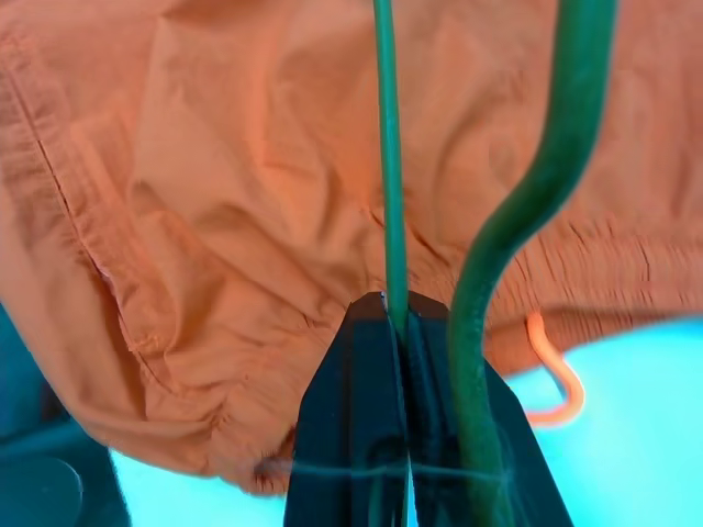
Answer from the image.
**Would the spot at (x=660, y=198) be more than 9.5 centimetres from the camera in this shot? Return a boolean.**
true

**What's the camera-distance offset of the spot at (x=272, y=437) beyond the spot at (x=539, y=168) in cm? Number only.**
6.5

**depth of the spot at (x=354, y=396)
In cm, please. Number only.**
6.3

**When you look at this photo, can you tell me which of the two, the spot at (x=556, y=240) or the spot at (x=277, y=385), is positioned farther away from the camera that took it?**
spot at (x=556, y=240)

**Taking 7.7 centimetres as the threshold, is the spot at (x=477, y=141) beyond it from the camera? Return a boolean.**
true

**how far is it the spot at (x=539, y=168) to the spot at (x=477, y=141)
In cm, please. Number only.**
10.7

